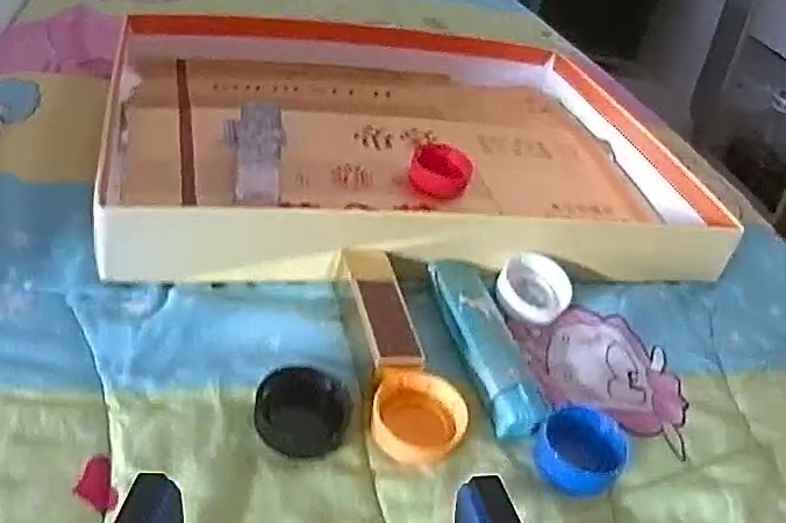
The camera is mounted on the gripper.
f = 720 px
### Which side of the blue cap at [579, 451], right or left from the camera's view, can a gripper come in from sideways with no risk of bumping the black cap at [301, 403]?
right

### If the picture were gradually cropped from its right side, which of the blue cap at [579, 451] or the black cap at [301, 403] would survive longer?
the black cap

